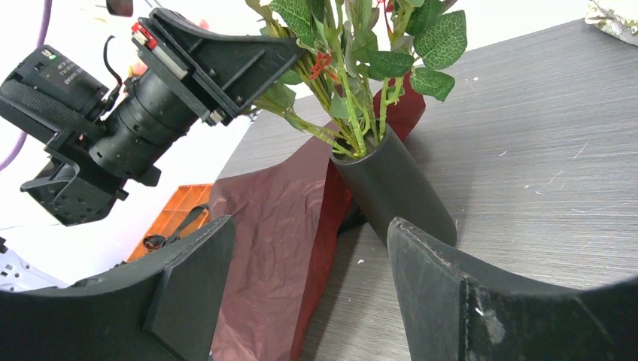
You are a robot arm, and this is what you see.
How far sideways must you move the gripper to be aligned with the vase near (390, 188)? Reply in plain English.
Looks like 8 cm right.
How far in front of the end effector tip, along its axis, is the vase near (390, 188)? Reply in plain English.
Still 14 cm.
